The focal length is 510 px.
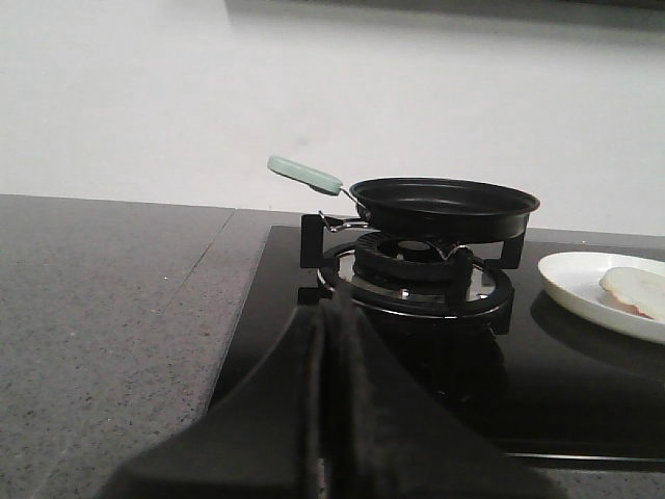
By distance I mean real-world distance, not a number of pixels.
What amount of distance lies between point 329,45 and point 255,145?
0.168 metres

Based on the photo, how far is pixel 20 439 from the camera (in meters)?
0.250

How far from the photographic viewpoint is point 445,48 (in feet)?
2.251

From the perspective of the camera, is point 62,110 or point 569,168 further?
point 569,168

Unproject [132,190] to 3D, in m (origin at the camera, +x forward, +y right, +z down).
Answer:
(0.728, -0.286, -0.051)

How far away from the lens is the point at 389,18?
67.3cm

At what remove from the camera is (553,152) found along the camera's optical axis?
0.734 meters

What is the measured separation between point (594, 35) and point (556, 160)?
170 mm

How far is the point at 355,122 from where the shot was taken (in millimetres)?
711

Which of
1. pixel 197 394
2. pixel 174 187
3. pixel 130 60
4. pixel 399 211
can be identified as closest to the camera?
pixel 197 394

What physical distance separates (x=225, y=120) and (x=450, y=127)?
313 millimetres

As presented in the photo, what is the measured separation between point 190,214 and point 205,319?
12.79 inches

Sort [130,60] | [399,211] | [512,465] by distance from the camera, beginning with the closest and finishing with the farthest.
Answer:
[512,465], [399,211], [130,60]

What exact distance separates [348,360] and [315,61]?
64.0cm

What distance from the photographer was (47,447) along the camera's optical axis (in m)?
0.245

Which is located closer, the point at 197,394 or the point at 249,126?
the point at 197,394

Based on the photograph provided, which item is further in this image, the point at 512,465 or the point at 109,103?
the point at 109,103

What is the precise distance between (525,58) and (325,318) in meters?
0.681

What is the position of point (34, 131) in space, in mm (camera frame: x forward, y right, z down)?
(699, -406, -129)

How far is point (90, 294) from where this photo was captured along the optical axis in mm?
419

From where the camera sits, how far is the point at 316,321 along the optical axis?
11.1cm

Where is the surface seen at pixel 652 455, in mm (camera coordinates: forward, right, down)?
(262, 163, 118)

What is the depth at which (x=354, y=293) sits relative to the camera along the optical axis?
418 mm
